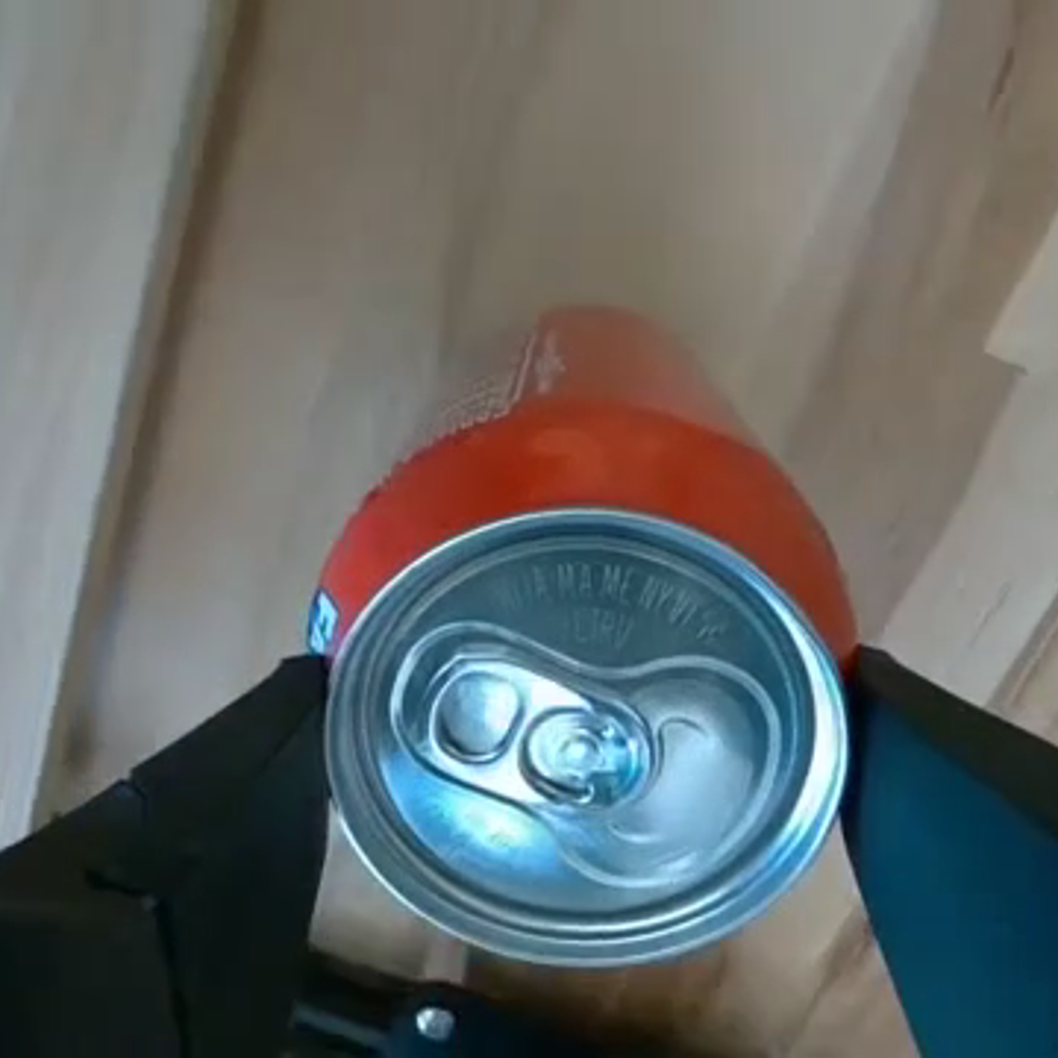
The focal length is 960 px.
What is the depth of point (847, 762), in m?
0.093
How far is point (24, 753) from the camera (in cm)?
21.2
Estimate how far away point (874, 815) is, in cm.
9.0
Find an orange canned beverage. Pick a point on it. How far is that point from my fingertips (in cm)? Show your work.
Where the fingertips would meet: at (579, 704), depth ≈ 11.0 cm
Orange canned beverage: at (586, 630), depth ≈ 9.1 cm
Forward = object depth - fingertip depth = 9.1 - 11.0 = -1.9 cm
Right of the fingertips ≈ -0.1 cm
Down from the fingertips ≈ -1.0 cm
Total distance = √(forward² + right² + down²) = √((-1.9)² + (-0.1)² + (-1.0)²) = 2.1 cm
